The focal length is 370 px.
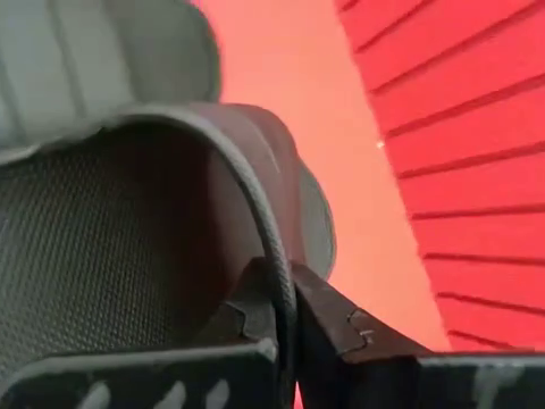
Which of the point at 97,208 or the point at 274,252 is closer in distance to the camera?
the point at 274,252

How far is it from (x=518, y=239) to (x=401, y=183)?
8.5 centimetres

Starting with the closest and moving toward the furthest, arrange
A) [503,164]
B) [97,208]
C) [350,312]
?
[350,312]
[97,208]
[503,164]

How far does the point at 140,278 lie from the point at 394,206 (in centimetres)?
19.8

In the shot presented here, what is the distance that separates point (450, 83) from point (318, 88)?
83 mm

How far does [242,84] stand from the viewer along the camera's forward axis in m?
0.235

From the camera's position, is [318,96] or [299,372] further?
[318,96]

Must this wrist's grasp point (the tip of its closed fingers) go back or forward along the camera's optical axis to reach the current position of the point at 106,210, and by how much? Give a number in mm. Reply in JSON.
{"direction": "forward", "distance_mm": 41}

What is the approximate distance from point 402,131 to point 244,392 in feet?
0.830

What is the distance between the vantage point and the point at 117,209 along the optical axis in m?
0.152

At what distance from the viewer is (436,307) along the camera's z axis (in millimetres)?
290

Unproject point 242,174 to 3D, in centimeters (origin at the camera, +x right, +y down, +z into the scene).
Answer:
(-0.7, -0.7, 8.3)

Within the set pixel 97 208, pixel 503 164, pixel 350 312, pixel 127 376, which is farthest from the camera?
pixel 503 164

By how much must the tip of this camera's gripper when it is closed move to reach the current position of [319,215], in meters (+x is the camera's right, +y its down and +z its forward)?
(0.028, -0.013, 0.132)

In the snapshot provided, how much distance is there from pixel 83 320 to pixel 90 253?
1.08 inches

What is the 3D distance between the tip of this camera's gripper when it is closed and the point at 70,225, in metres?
0.094

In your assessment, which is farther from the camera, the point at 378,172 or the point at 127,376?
the point at 378,172

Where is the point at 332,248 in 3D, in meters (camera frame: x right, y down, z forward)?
(0.039, 0.029, 0.247)

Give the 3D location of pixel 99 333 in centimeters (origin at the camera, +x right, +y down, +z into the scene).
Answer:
(-7.1, 5.3, 14.5)

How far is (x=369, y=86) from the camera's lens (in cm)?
27.2

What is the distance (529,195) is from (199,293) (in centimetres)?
17.8

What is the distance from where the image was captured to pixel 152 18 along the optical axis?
0.205m

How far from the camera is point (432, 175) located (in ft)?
0.832

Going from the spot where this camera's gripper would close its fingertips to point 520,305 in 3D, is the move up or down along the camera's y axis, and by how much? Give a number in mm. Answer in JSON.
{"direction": "down", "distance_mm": 40}

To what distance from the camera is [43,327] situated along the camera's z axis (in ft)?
0.462

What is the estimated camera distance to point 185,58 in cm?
21.5

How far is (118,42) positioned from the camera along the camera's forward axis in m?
0.194
